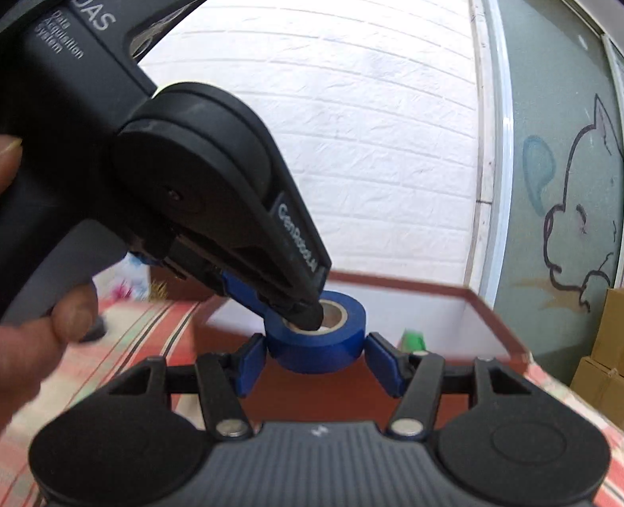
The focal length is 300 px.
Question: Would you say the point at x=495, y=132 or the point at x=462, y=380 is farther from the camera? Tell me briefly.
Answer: The farther one is the point at x=495, y=132.

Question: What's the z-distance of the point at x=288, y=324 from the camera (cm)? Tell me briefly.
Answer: About 13.4 centimetres.

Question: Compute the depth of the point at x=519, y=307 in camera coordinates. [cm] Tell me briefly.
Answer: Maybe 63.1 centimetres.

